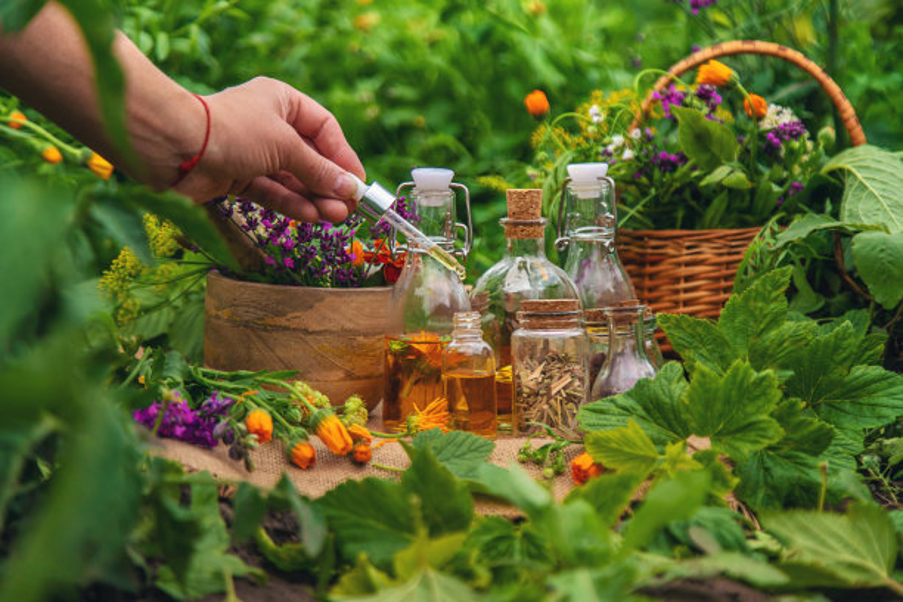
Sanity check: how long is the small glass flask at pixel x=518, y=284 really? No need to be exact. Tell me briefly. Around 0.17 meters long.
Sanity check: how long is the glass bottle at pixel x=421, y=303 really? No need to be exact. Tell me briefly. Around 0.17 meters long.
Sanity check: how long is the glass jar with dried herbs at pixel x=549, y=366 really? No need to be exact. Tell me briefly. Around 0.08 meters long.
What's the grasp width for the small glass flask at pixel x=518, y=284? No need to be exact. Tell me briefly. Probably around 0.07 meters.
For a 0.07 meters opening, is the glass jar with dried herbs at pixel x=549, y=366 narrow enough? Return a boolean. true
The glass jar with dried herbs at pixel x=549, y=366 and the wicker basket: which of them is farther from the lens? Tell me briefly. Farther: the wicker basket
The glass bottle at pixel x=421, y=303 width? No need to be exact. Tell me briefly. Around 0.05 meters across.
